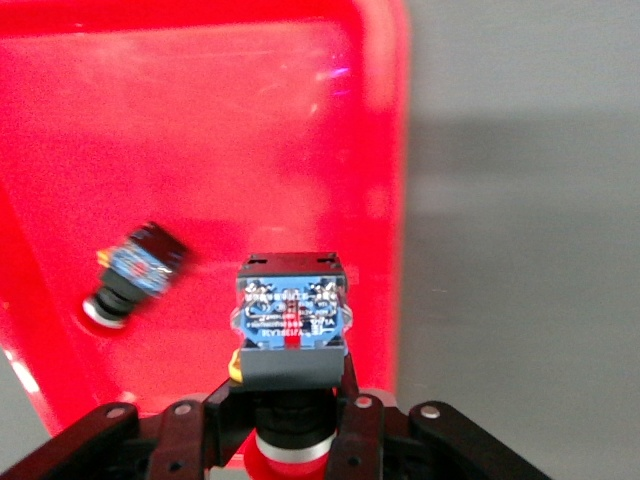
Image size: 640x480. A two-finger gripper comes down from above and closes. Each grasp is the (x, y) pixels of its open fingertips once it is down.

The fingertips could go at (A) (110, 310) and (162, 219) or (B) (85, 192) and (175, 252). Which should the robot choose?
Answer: A

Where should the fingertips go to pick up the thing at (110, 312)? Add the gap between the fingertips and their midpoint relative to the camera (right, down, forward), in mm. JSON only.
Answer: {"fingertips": [[96, 235], [170, 297]], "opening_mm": 61, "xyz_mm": [-124, 15, 253]}

